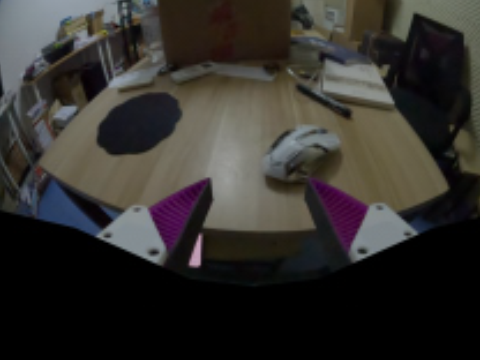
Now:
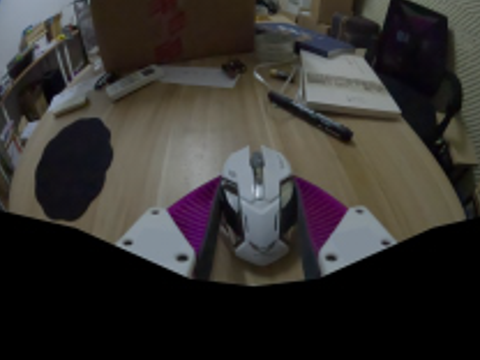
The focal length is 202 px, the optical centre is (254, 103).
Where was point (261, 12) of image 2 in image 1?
[296, 27]
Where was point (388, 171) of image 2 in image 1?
[376, 139]
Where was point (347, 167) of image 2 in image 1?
[345, 131]
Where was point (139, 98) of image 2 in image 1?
[200, 82]
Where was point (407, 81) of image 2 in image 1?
[425, 96]
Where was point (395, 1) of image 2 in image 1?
[417, 19]
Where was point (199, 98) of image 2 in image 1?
[247, 85]
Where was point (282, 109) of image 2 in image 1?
[305, 95]
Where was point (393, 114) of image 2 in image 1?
[388, 104]
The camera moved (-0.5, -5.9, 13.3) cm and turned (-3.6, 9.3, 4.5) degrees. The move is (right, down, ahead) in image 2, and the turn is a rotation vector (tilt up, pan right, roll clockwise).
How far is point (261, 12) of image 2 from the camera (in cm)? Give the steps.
In image 1: (296, 27)
Lens distortion: too large to triangulate
Depth: about 87.5 cm
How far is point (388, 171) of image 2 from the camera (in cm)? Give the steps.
In image 1: (376, 139)
Lens distortion: too large to triangulate
Depth: about 20.1 cm
